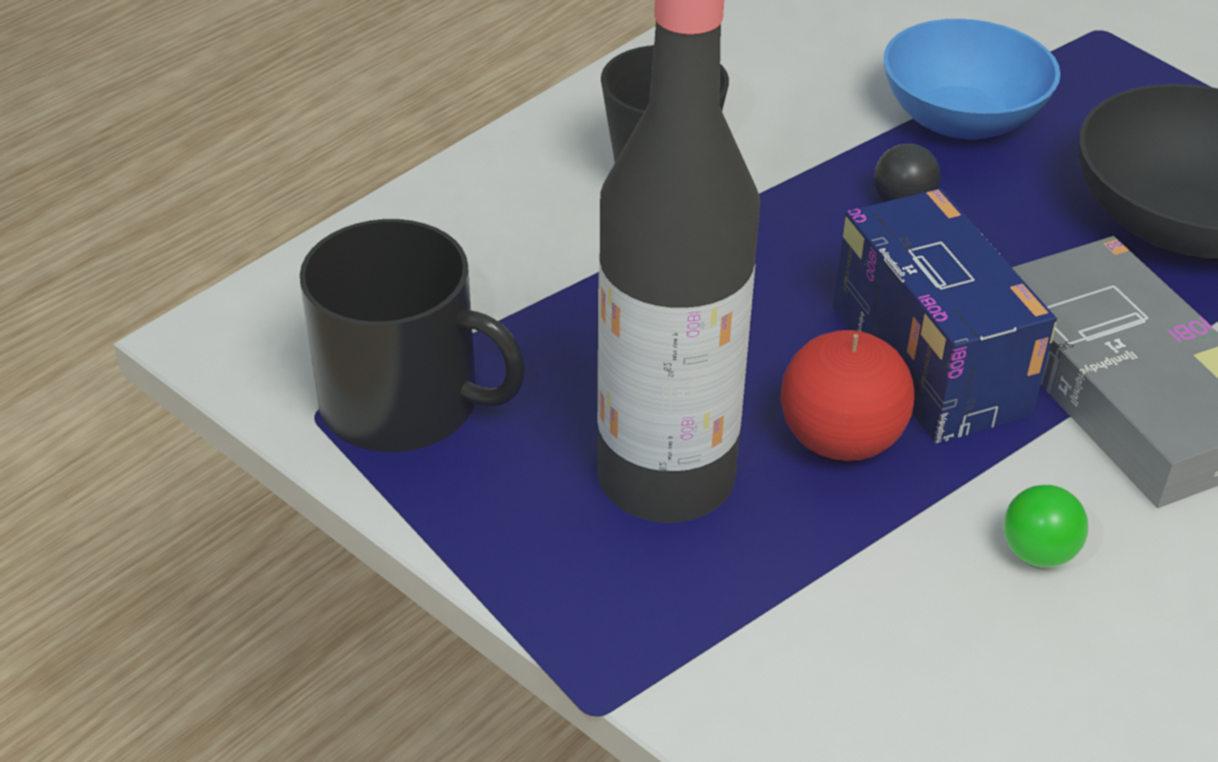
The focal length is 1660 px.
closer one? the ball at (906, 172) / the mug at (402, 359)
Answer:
The mug.
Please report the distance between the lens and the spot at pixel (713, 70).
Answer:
Around 0.727 meters.
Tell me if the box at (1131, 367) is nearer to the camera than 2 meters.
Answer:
Yes.
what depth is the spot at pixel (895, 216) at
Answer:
Around 0.960 meters.
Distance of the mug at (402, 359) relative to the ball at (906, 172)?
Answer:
Around 0.369 meters.
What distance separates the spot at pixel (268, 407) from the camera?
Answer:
Around 0.949 meters.
